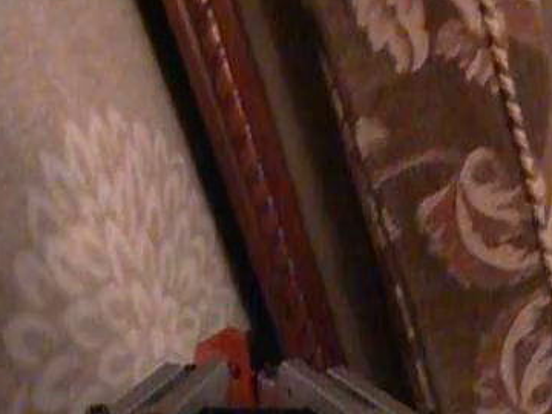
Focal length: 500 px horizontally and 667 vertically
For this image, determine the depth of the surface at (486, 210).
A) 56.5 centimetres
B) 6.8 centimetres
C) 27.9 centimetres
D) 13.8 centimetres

A

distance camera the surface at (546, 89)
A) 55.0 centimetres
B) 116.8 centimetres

A

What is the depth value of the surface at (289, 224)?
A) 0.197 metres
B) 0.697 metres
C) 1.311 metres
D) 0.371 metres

B

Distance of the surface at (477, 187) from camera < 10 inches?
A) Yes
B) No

B

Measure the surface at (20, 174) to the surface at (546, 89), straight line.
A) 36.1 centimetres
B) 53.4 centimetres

B

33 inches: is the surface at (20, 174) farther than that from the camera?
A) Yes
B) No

B

